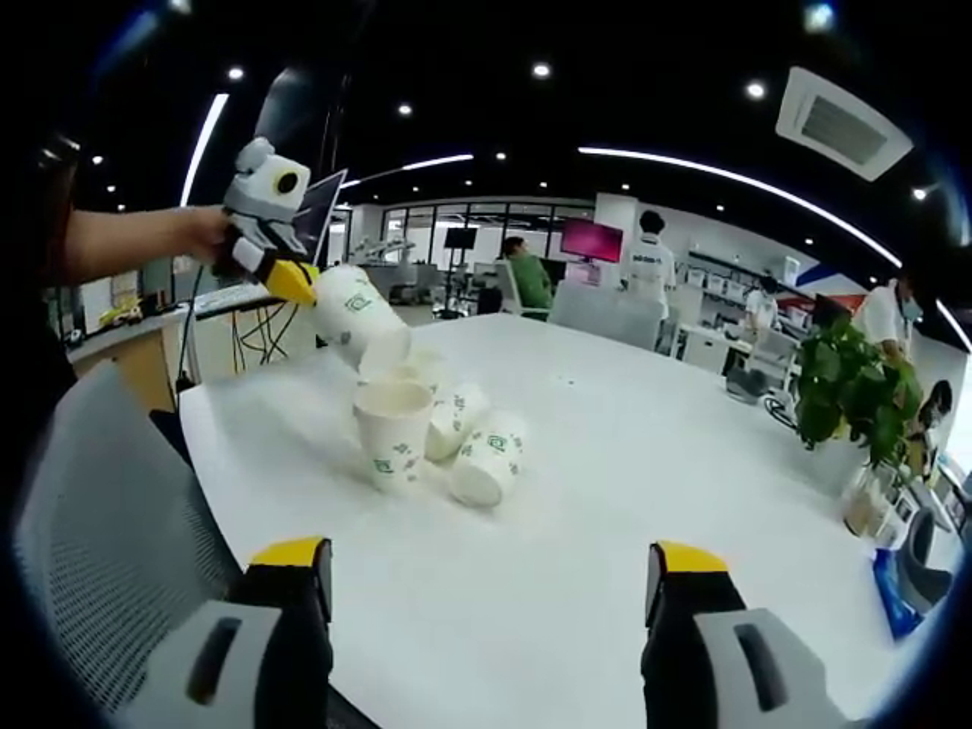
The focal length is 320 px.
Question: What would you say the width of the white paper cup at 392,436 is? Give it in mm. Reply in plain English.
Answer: The width across the white paper cup at 392,436 works out to 57 mm.

